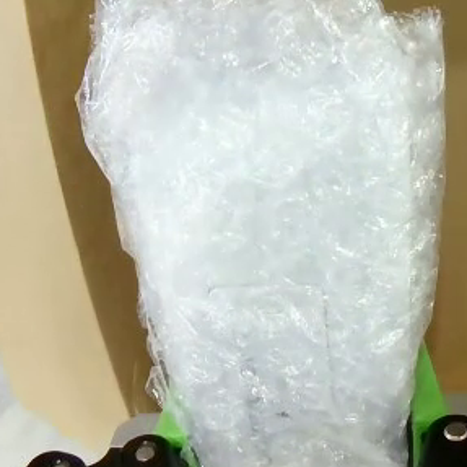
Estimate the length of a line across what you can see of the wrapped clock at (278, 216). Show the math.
Real span ≈ 5.5 cm
Edge pixels: (116, 216), (440, 216)
Apparent span = 440 - 116 = 324 px
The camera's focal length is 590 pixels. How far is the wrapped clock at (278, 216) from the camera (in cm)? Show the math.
Distance from the camera = focal length × real span / apparent span = 590 × 5.5 / 324 = 10.0 cm
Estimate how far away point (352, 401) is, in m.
0.108
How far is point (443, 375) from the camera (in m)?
0.268
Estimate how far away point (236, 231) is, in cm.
9.4
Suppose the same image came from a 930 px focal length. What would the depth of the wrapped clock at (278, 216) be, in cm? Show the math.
Distance from the camera = focal length × real span / apparent span = 930 × 5.5 / 324 = 15.8 cm
